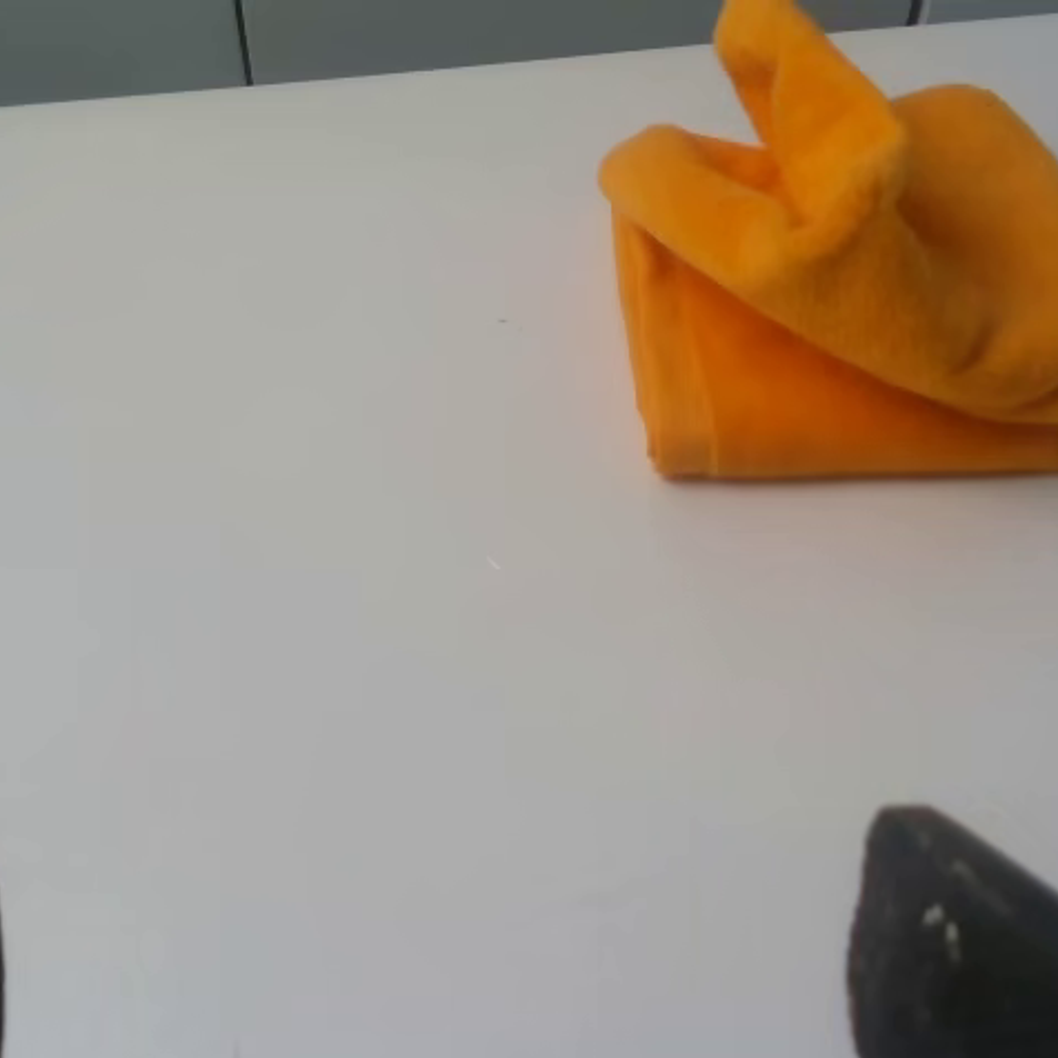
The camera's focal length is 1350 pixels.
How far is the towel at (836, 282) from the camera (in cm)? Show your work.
Actual span ≈ 15.0 cm
Edges: (836, 50), (836, 474)
Span in the image = 474 - 50 = 424 px
Distance = focal length * actual span / span in the image = 1350 * 15.0 / 424 = 47.8 cm
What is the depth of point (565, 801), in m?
0.42
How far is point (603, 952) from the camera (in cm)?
38.8
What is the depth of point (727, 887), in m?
0.40
